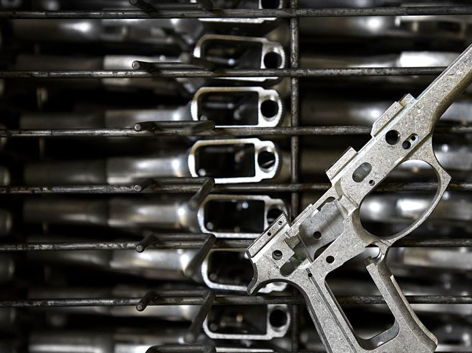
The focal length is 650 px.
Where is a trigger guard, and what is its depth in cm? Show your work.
Pixel: (439, 192)
Edges: (394, 242), (431, 140)
Span in the image = √((431 - 394)² + (242 - 140)²) = 109 px
True span ≈ 5.9 cm
Depth = focal length × true span / span in the image = 650 × 5.9 / 109 = 35.2 cm
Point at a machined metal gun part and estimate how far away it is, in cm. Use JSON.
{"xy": [350, 237], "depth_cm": 35.6}
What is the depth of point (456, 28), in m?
0.413
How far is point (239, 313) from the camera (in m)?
0.416
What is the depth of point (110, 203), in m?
0.424
